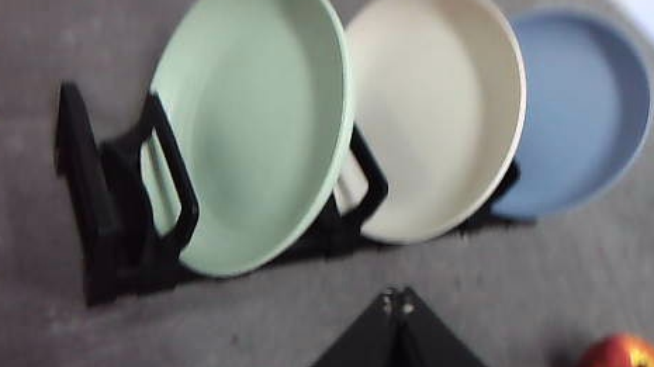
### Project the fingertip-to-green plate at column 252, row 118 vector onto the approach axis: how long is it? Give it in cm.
29

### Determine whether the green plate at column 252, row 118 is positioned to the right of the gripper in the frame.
no

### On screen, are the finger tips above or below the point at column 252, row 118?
below

